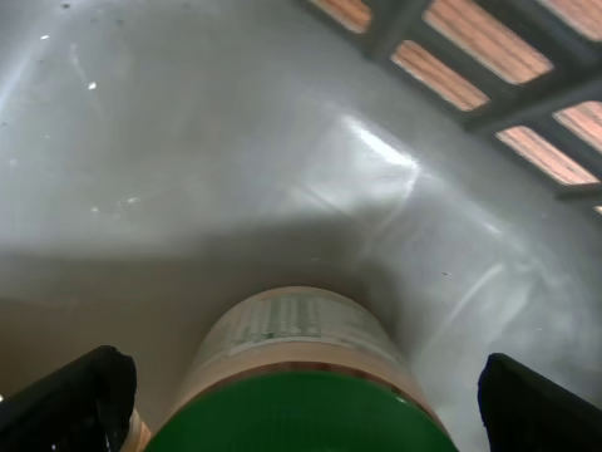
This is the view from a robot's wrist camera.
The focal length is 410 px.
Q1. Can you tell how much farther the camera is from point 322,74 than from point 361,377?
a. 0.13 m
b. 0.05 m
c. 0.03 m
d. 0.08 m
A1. b

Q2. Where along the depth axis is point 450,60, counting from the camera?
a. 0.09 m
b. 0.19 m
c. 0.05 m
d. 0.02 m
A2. a

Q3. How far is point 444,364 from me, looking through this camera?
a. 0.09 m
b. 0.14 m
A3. b

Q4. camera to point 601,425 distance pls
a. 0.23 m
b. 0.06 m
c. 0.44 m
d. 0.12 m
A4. b

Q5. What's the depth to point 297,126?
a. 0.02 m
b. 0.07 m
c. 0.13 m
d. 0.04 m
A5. c

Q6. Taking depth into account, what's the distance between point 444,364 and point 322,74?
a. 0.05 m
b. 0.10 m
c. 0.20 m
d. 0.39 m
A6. b

